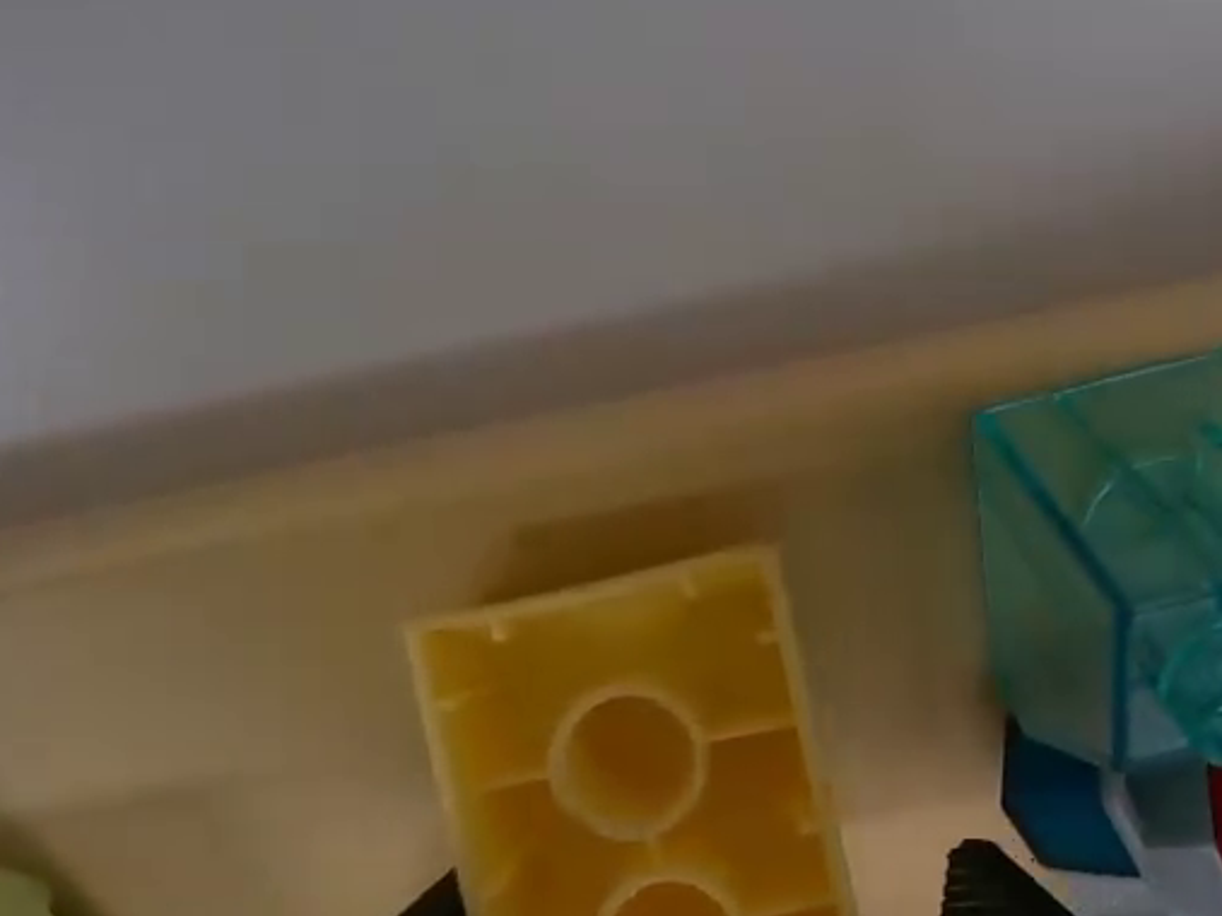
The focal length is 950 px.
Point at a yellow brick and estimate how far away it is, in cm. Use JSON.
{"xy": [637, 876], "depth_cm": 7.9}
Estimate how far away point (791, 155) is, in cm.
7.3
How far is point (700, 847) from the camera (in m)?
0.081
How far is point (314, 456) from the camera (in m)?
0.082
